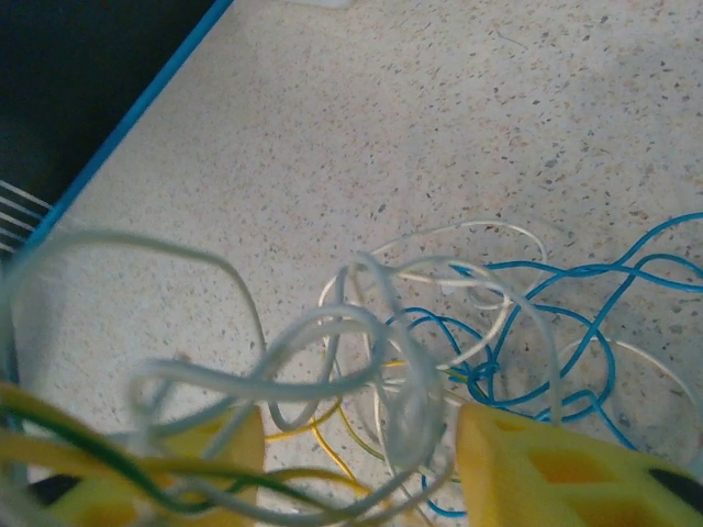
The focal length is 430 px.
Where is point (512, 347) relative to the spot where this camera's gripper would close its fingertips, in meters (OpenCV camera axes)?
(0.061, -0.004, 0.074)

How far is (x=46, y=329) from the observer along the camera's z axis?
0.39 m

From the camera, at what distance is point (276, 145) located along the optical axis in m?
0.32

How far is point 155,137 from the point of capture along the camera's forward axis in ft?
1.46

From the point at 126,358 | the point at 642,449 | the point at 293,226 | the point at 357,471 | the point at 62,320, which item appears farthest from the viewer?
the point at 62,320

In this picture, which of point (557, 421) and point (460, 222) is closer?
point (557, 421)

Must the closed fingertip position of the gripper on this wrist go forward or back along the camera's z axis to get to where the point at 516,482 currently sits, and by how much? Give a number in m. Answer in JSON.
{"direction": "back", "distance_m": 0.031}

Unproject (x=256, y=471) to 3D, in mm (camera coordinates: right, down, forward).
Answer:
(-21, 43, 91)

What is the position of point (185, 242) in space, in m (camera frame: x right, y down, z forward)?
(-0.128, -0.020, 0.327)

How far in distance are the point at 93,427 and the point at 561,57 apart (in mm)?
360

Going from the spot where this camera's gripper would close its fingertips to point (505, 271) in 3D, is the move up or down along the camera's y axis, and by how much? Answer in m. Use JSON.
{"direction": "up", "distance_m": 0.033}

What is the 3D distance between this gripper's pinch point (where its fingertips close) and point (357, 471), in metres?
0.10

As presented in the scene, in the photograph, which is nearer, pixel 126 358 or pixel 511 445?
pixel 511 445

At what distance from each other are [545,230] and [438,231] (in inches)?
1.90

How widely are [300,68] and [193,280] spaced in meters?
0.19

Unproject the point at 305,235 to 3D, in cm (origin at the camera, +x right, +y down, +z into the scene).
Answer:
(-2.8, -1.9, 25.7)

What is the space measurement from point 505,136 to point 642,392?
12.9 cm

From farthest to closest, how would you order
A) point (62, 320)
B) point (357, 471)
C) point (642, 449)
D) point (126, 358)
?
point (62, 320)
point (126, 358)
point (357, 471)
point (642, 449)

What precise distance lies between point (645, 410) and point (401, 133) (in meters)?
0.18

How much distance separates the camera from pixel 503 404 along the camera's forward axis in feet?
0.52

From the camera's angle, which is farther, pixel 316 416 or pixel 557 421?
pixel 316 416

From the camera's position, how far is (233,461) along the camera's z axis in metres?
0.07

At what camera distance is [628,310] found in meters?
0.15

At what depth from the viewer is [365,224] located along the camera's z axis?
0.23 m

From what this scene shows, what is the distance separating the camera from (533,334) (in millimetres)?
164

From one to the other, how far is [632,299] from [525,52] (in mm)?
147

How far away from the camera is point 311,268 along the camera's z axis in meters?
0.24
